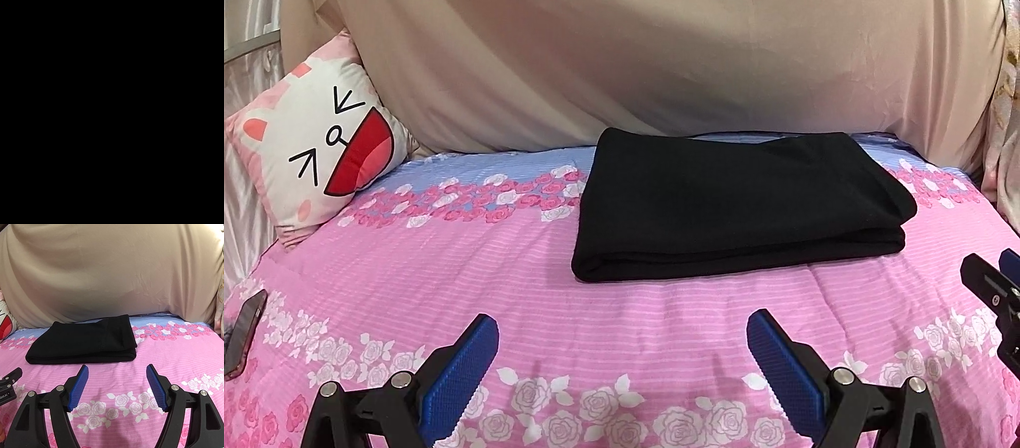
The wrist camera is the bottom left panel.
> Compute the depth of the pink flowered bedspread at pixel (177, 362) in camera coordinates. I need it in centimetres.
That's 25.4 cm.
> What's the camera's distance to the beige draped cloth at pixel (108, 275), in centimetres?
Approximately 31.6 cm.
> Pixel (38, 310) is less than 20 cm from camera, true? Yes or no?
no
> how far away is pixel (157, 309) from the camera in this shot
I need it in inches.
Roughly 16.5 in.
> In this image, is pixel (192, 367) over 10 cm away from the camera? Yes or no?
yes
